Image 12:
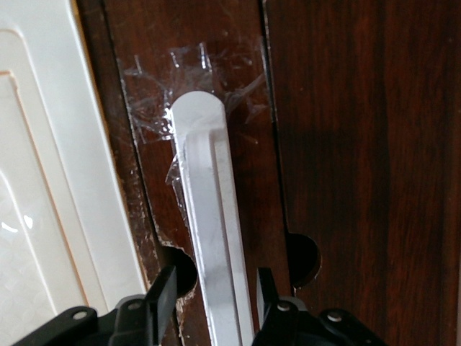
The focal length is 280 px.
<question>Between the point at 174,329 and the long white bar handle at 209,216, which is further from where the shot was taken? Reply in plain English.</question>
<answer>Measured from the camera, the farther of the long white bar handle at 209,216 and the point at 174,329 is the point at 174,329.</answer>
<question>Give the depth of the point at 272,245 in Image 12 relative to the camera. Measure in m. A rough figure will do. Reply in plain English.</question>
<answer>The depth of the point at 272,245 in Image 12 is 0.18 m.</answer>
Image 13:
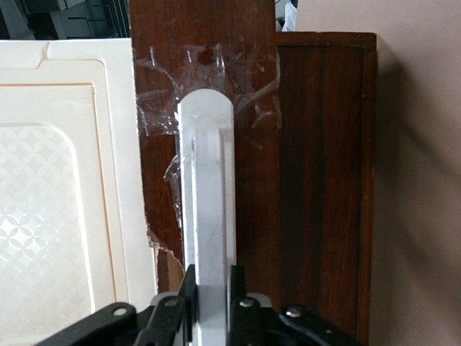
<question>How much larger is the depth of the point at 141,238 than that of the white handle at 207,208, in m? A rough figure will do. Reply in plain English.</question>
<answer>The depth of the point at 141,238 minus the depth of the white handle at 207,208 comes out to 0.13 m.</answer>
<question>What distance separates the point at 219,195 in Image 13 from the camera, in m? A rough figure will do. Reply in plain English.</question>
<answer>Measured from the camera, the point at 219,195 in Image 13 is 0.13 m away.</answer>
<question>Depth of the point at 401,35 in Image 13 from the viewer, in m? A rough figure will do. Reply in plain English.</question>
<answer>The camera is separated from the point at 401,35 in Image 13 by 0.22 m.</answer>
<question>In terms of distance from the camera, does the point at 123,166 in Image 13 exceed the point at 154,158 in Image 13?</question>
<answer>Yes</answer>
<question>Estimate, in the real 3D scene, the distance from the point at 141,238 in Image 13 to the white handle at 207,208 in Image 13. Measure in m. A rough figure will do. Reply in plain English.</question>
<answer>The direct distance between the point at 141,238 in Image 13 and the white handle at 207,208 in Image 13 works out to 0.15 m.</answer>
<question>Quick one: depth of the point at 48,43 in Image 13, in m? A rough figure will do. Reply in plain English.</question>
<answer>The range from the camera to the point at 48,43 in Image 13 is 0.22 m.</answer>
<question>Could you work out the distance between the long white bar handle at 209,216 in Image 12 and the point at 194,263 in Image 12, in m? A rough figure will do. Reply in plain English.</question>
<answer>distance from the long white bar handle at 209,216 in Image 12 to the point at 194,263 in Image 12 is roughly 0.05 m</answer>
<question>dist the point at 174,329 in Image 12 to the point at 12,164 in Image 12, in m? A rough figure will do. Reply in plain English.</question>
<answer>The distance separating the point at 174,329 in Image 12 and the point at 12,164 in Image 12 is roughly 0.15 m.</answer>
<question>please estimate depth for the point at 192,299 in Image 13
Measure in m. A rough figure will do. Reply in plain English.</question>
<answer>The point at 192,299 in Image 13 lies at roughly 0.12 m from the camera.</answer>
